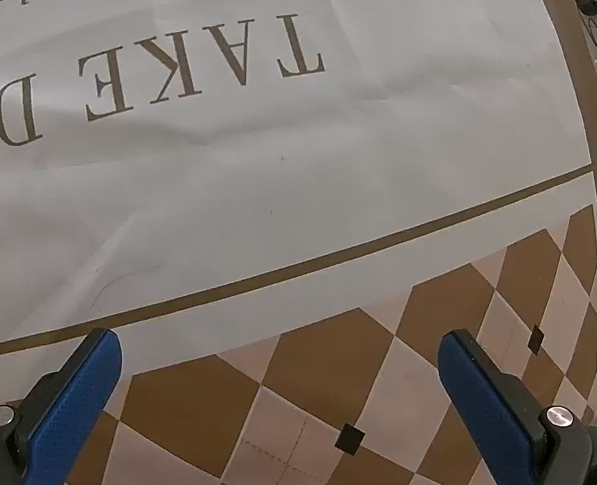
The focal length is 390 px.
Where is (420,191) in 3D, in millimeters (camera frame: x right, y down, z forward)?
(54, -22, 167)

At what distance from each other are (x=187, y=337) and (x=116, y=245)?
4.4cm

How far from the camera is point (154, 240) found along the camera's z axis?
139 mm

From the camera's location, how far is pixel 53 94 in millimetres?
123

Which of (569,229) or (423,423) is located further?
(569,229)

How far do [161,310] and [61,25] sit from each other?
12.4 centimetres

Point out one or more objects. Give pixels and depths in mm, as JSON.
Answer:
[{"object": "tablecloth", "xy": [250, 144], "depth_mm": 146}]

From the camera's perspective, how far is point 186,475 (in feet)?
0.481

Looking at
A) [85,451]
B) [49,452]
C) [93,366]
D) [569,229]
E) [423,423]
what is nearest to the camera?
[49,452]

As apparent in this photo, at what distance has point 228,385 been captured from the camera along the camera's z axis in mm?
149

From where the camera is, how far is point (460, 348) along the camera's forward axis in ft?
0.335

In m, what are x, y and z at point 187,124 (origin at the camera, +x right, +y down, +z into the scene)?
(-0.041, -0.044, 0.139)

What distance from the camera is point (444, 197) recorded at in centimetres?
17.1

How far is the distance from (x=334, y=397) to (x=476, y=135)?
0.458ft

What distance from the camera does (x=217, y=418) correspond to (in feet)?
0.489

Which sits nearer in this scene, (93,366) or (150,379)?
(93,366)

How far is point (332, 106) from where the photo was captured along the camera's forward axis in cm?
15.4

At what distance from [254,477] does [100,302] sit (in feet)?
0.334
